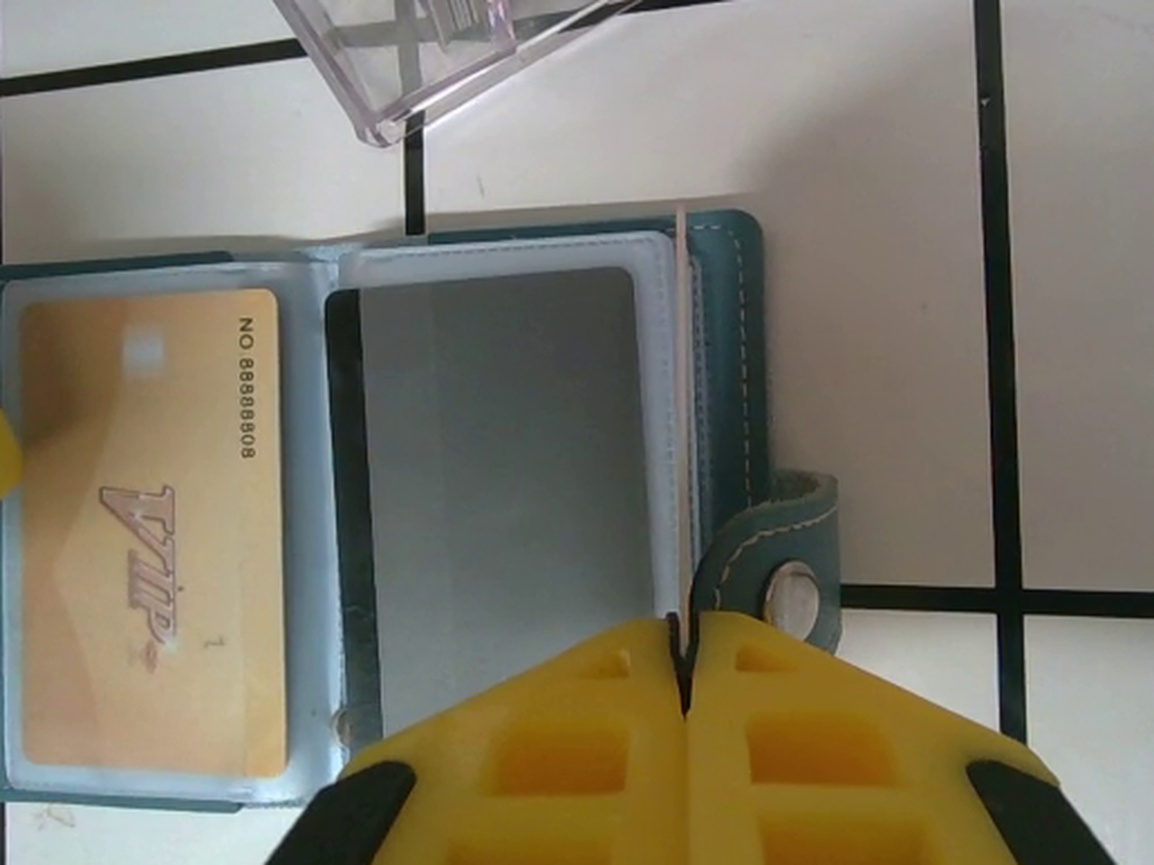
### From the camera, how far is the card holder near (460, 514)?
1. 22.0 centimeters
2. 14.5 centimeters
2

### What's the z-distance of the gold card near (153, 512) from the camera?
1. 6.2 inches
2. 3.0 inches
1

